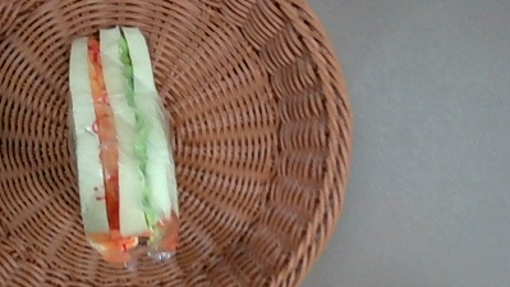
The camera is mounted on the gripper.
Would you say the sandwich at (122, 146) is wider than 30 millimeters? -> yes
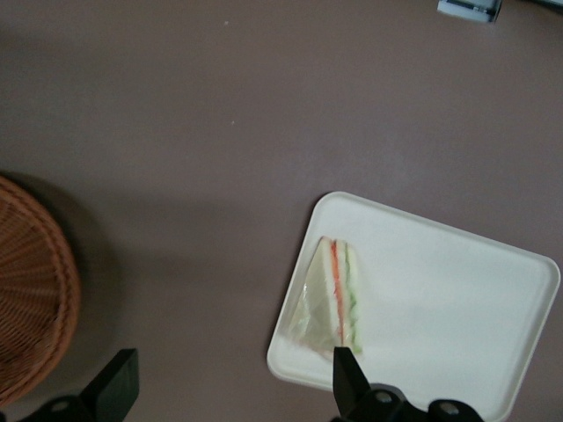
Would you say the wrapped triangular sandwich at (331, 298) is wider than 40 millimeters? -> yes
